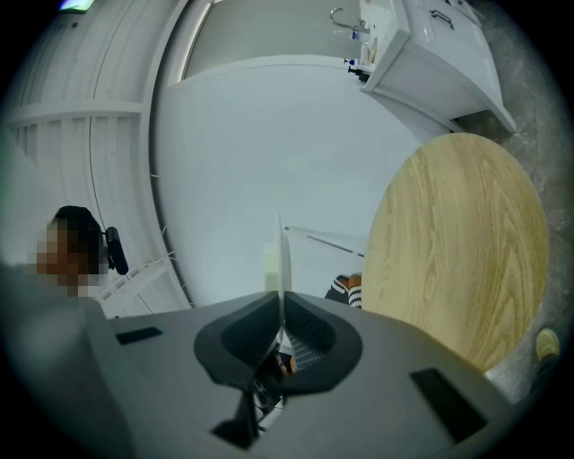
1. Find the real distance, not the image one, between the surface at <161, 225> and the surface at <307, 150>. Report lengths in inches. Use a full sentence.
A string stretched from the surface at <161, 225> to the surface at <307, 150> would measure 70.6 in.
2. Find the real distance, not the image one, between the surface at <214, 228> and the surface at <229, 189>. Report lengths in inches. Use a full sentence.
A string stretched from the surface at <214, 228> to the surface at <229, 189> would measure 15.4 in.
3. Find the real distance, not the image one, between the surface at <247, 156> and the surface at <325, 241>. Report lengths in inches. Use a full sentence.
A string stretched from the surface at <247, 156> to the surface at <325, 241> would measure 31.5 in.
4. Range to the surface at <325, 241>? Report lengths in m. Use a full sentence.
The range from the camera to the surface at <325, 241> is 0.941 m.
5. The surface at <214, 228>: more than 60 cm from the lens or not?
Yes
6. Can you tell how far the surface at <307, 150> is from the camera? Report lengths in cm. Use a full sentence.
The z-distance from the camera to the surface at <307, 150> is 74.0 cm.
